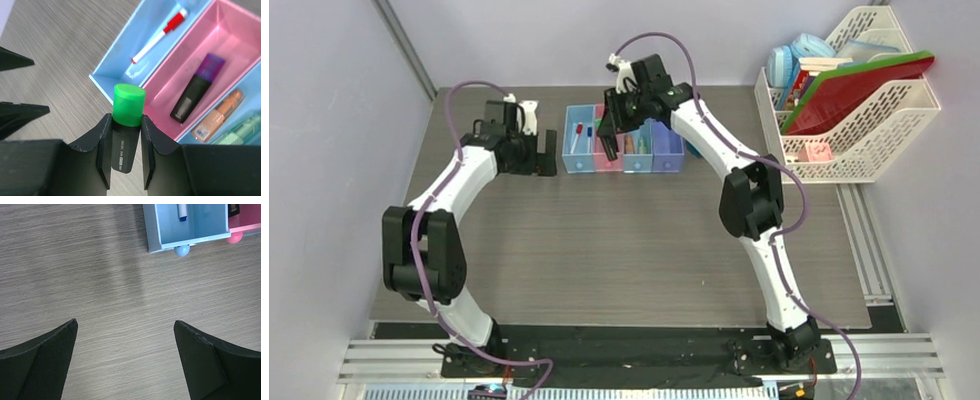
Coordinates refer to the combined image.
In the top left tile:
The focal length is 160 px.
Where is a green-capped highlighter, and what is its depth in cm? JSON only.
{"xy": [129, 101], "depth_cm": 11.9}
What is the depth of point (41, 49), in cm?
40.3
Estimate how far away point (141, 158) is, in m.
0.286
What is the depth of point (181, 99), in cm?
23.4
